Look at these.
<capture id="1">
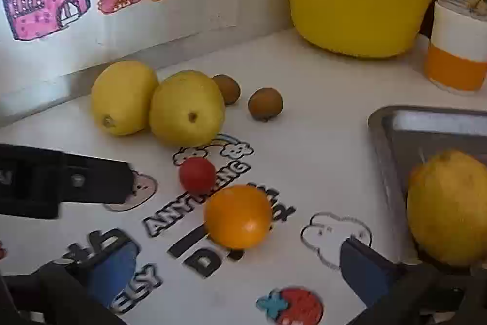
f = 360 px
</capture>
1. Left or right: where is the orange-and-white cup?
right
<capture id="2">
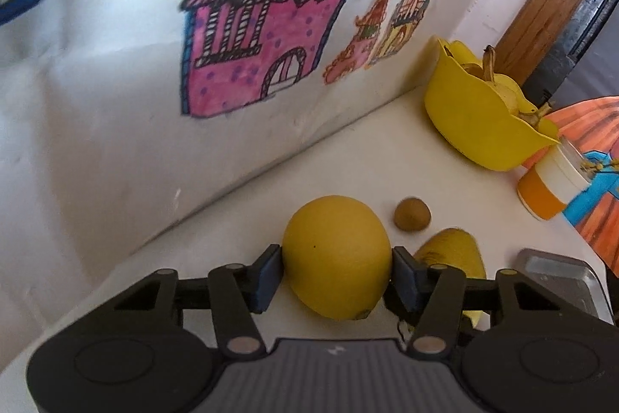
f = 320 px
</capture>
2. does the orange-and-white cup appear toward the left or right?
right
